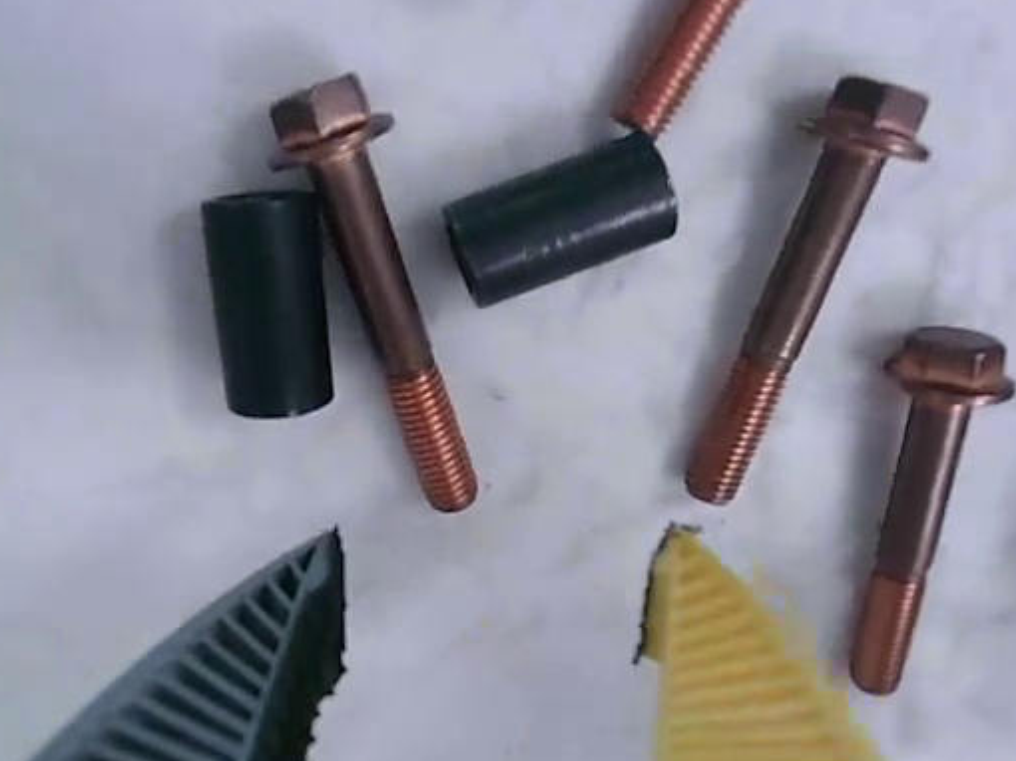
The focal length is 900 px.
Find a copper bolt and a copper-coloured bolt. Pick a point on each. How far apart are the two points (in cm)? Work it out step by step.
Copper bolt: pixel (869, 124), depth ~ 14.2 cm
Copper-coloured bolt: pixel (325, 124), depth ~ 13.4 cm
Offset across the image ~ 8.5 cm
Depth offset = 14.2 - 13.4 = 0.8 cm
Total distance = sqrt(offset across the image**2 + depth offset**2) = sqrt(8.5**2 + 0.8**2) = 8.5 cm
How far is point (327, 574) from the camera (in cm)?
11.7
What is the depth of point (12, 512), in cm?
16.0
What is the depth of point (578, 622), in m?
0.176
